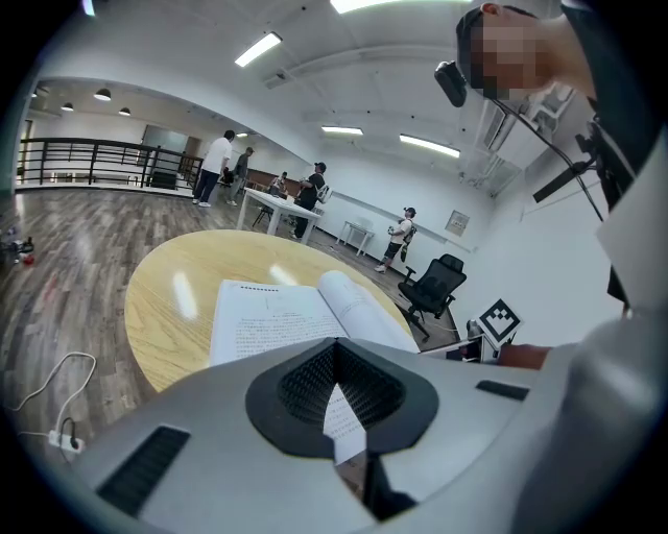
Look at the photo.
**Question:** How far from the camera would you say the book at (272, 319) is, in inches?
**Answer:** Around 8.2 inches

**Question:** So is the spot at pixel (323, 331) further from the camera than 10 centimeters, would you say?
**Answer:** Yep

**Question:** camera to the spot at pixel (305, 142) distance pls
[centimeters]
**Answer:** Around 446.6 centimeters

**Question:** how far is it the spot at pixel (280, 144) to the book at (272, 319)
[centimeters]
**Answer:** Around 543.6 centimeters

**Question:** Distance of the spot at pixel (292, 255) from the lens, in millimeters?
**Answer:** Around 488 millimeters

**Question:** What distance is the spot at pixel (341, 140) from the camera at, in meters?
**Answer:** Around 4.409 meters

